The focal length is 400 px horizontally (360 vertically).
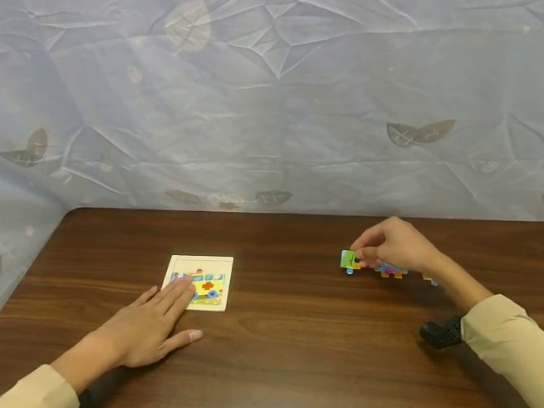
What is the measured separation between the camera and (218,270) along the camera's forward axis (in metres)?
0.679

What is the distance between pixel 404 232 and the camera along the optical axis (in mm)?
593

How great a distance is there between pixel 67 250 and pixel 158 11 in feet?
1.657

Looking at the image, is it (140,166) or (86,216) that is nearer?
(140,166)

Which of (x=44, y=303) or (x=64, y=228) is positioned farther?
(x=64, y=228)

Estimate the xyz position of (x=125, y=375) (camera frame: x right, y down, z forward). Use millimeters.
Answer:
(-200, 256, 546)

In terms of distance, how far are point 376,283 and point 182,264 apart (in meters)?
0.319

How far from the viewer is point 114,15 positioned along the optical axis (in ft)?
1.493

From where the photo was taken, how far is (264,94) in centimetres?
53.6

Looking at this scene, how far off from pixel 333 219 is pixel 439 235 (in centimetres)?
19.0

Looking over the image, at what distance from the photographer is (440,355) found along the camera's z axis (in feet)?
1.891

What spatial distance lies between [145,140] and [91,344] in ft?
1.089

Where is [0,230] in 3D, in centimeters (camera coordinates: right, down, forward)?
(-44.9, 5.0, 62.7)

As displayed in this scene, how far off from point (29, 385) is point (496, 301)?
516mm

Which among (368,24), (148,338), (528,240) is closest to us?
(368,24)

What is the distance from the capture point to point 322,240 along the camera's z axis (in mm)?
734

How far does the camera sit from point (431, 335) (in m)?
0.540

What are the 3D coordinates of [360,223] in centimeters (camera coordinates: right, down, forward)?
(16.2, 3.8, 77.2)

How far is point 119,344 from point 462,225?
62.8 cm

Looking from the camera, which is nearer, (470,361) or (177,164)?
(470,361)

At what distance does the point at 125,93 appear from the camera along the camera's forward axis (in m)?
0.546

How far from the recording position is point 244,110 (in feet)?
1.835

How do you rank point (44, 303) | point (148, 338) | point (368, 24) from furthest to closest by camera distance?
point (44, 303) → point (148, 338) → point (368, 24)
